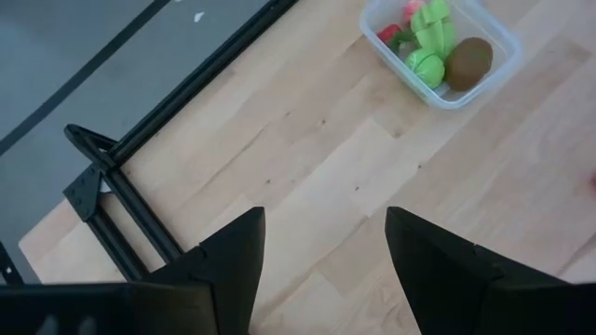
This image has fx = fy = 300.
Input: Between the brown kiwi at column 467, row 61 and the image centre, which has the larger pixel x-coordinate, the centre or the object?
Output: the object
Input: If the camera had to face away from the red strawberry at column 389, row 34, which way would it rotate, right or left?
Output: left
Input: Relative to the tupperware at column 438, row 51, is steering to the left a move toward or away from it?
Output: away from
